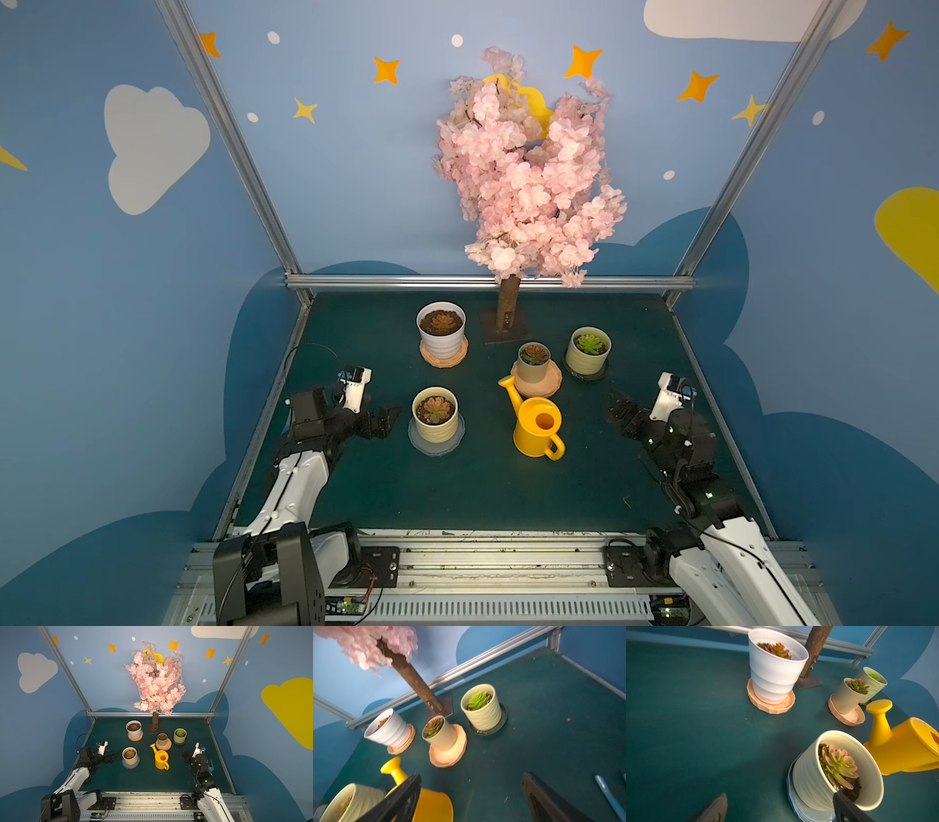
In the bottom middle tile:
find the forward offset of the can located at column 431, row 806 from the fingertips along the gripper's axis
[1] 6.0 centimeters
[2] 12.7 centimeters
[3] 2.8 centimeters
[1]
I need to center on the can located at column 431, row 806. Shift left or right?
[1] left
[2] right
[1]
